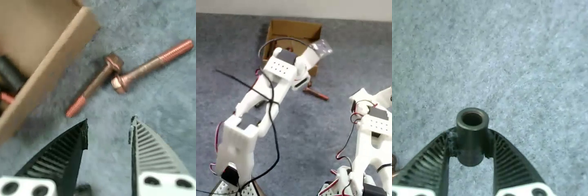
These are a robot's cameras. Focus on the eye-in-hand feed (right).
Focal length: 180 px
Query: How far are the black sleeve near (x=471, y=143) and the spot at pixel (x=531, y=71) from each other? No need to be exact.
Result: As the crow flies, the black sleeve near (x=471, y=143) to the spot at pixel (x=531, y=71) is 4 inches.
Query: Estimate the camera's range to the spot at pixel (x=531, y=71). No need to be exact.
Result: Relative to the camera, the spot at pixel (x=531, y=71) sits at a depth of 7 inches.
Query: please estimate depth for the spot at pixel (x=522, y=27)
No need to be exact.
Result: In camera coordinates, the spot at pixel (x=522, y=27) has a depth of 7 inches.
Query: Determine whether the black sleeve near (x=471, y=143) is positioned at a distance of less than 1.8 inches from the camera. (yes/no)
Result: No
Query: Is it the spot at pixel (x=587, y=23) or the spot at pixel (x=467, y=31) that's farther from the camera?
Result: Of the spot at pixel (x=587, y=23) and the spot at pixel (x=467, y=31), the more distant from the viewpoint is the spot at pixel (x=467, y=31).
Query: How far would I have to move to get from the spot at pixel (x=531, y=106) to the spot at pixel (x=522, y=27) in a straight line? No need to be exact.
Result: A straight line from the spot at pixel (x=531, y=106) to the spot at pixel (x=522, y=27) would be 3 inches long.
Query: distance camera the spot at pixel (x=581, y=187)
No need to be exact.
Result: The spot at pixel (x=581, y=187) appears at a camera distance of 6 inches.
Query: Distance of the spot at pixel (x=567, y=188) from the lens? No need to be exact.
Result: Along the camera's viewing axis, the spot at pixel (x=567, y=188) is 6 inches out.
